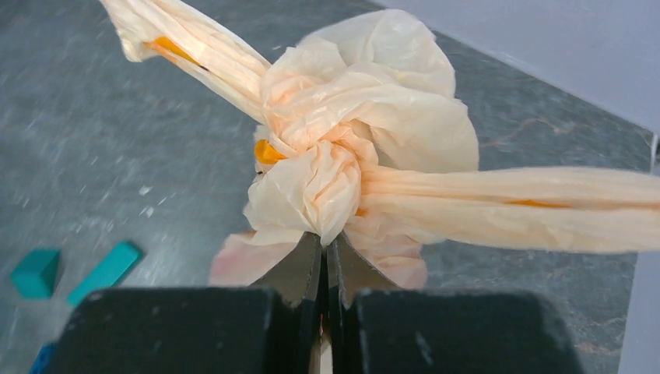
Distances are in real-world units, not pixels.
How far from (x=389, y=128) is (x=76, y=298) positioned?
361 mm

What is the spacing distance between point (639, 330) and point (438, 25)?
1.541 ft

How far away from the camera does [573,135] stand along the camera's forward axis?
46.0 cm

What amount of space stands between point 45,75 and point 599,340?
0.729 metres

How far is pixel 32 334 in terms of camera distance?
33.1cm

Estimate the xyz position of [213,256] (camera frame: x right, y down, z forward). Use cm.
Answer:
(-12.6, 7.5, 36.7)

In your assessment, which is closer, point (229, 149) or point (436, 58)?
point (436, 58)

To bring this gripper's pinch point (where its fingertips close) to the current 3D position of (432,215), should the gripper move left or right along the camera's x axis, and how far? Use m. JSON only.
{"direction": "right", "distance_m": 0.046}

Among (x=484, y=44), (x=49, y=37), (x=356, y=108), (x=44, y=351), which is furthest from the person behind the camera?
(x=484, y=44)

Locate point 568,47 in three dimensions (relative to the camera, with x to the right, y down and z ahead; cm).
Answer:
(29.9, -17.6, 41.4)

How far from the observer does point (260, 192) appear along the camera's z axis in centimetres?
12.4

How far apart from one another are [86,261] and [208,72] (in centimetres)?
30.6

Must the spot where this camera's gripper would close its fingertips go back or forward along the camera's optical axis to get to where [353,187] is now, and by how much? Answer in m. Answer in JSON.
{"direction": "back", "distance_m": 0.022}

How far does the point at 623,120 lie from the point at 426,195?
51.7cm

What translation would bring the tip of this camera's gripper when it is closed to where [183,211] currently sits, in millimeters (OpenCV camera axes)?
(-160, 9, 222)

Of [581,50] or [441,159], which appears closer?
[441,159]

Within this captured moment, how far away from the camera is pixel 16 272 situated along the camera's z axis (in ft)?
1.049

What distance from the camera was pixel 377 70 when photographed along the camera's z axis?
14.4cm

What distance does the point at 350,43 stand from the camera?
0.486 ft

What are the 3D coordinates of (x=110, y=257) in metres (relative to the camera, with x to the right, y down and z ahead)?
(-0.224, 0.071, 0.343)

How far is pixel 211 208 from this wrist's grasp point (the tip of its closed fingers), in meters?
0.262

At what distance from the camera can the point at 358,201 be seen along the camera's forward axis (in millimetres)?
135

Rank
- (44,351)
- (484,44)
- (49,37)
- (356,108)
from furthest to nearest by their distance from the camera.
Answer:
(484,44) > (49,37) > (44,351) > (356,108)

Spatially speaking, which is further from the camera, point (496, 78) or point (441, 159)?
point (496, 78)

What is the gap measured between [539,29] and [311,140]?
419 mm

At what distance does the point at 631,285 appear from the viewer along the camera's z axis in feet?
1.412

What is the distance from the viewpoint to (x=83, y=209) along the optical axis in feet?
1.175
